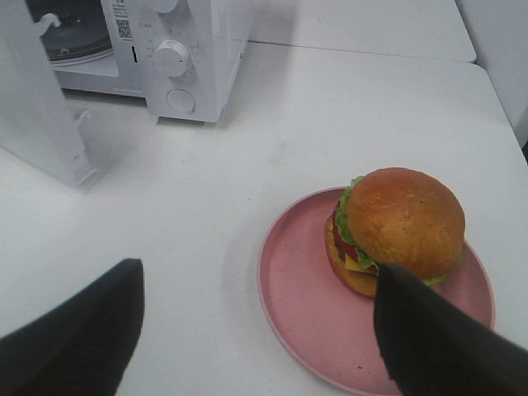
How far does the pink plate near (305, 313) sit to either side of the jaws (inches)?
1.6 in right
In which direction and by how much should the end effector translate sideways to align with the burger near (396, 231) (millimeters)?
103 mm right
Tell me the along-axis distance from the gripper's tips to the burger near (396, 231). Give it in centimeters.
17.4 cm
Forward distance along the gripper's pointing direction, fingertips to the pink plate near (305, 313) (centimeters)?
19.7 cm
